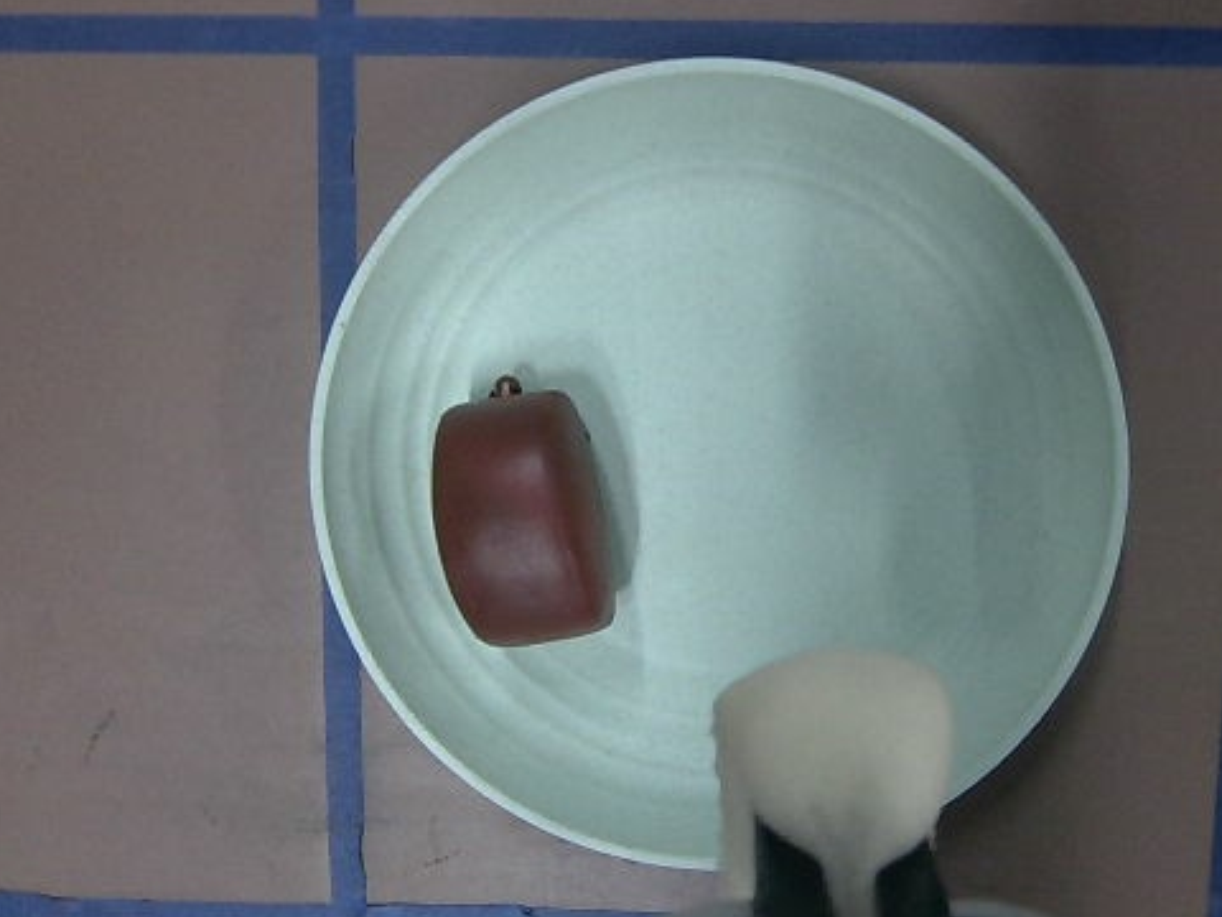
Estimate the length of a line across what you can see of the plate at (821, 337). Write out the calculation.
Real size ~ 19.7 cm
Edges: (324, 570), (1105, 336)
Apparent size = sqrt((1105 - 324)**2 + (570 - 336)**2) = 815 px
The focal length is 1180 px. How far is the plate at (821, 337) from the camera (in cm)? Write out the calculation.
Distance = focal length * real size / apparent size = 1180 * 19.7 / 815 = 28.5 cm
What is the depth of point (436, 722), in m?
0.298
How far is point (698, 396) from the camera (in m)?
0.305
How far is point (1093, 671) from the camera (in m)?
0.312
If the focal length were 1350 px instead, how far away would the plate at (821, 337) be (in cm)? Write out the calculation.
Distance = focal length * real size / apparent size = 1350 * 19.7 / 815 = 32.6 cm
